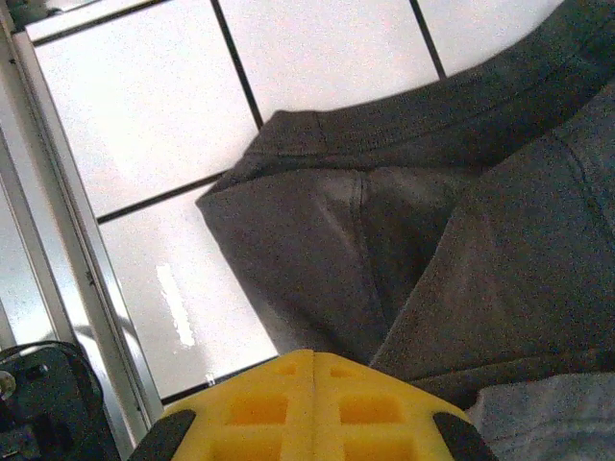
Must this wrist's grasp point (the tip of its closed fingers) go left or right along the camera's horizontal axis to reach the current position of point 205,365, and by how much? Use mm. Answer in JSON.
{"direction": "left", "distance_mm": 53}

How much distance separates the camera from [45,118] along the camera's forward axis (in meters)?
0.197

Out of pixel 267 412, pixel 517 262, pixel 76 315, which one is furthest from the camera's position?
pixel 76 315

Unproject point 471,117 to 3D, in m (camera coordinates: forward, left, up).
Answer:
(0.196, -0.086, 0.060)

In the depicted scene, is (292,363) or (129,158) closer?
(292,363)

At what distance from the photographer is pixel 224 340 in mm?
196

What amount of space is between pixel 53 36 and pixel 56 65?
0.016m

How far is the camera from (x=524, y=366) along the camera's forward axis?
159mm

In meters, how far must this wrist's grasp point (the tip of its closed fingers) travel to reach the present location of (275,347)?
0.095

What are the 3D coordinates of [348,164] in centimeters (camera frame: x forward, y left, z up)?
(19.4, -2.2, 3.5)

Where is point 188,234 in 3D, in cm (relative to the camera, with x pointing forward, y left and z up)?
(19.7, 6.1, -0.1)

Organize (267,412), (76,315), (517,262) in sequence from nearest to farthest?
(267,412)
(517,262)
(76,315)

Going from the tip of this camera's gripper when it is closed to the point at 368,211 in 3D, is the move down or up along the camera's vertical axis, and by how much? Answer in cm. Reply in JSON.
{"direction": "up", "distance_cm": 4.4}

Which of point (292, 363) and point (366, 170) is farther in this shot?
point (366, 170)

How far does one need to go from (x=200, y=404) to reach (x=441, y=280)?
0.125 meters

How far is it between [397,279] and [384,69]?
111 millimetres

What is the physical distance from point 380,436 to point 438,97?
0.597ft

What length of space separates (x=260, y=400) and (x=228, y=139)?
0.154m

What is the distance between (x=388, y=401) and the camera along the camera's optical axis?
2.76 inches

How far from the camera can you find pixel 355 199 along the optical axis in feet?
0.609

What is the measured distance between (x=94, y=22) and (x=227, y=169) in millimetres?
106

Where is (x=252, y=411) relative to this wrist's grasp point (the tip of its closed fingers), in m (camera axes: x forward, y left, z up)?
(-0.022, 0.012, 0.000)

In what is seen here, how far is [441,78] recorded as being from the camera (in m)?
0.201

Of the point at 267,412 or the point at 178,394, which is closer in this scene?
the point at 267,412

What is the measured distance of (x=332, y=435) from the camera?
0.189 ft

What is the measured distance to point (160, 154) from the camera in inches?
7.79

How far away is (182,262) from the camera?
0.197 meters
